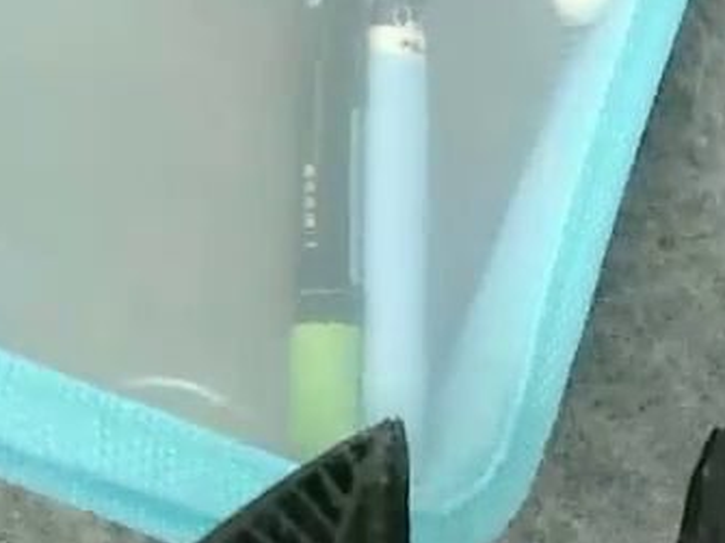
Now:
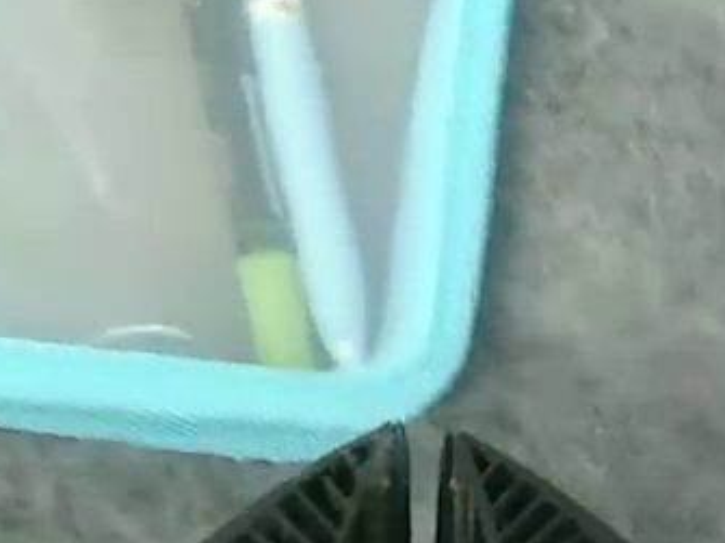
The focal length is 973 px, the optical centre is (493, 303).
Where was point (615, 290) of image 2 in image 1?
[686, 432]
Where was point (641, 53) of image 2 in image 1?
out of view
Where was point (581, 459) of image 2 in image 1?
out of view
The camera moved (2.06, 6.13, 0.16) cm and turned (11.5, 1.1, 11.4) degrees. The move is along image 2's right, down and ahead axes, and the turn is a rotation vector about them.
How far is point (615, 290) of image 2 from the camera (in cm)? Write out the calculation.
Match in image 1: (686, 432)
Lens distortion: small
Corrected for the turn = (686, 432) rotated by (-11.5, -1.1, -11.4) degrees = (717, 595)
Parallax in y = 595 − 290 = 305 px
Pixels from centre = 595 − 303 = 292 px
Depth = (focal length × move down − pixels from centre × move ahead) / parallax = (973 × 6.13 − 292 × 0.16) / 305 = (5964.49 − 46.72) / 305 = 5917.77 / 305 = 19.4 cm
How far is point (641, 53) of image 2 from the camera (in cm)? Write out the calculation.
Match in image 1: out of view, so can't triangulate
Depth ≈ 20.6 cm
